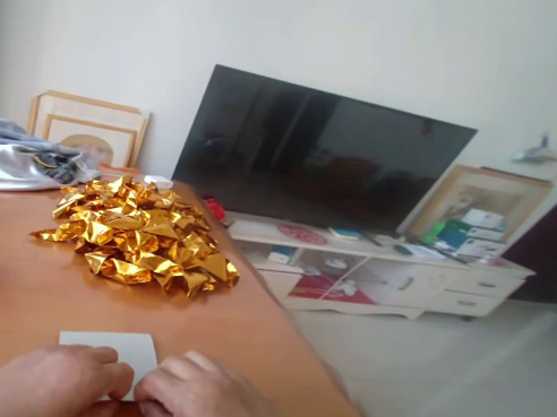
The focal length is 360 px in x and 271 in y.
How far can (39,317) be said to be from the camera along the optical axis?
0.355 metres

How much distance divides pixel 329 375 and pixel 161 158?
1.316 m

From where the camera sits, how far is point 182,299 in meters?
0.522

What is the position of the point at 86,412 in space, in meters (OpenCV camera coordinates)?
(-0.134, 0.198, 0.223)

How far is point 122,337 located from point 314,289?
6.255 feet

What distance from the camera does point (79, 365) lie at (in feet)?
0.753

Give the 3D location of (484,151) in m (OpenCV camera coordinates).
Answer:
(1.063, -0.403, 2.523)

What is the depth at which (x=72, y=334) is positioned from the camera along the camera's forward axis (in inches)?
13.48

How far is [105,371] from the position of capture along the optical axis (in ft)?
0.796

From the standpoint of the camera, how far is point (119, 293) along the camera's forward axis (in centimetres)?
47.4

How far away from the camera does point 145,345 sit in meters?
0.375

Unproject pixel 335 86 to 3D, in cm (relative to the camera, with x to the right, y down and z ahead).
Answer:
(21.0, -68.3, 174.0)

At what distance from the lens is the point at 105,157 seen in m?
1.469

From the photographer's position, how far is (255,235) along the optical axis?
162.8 centimetres
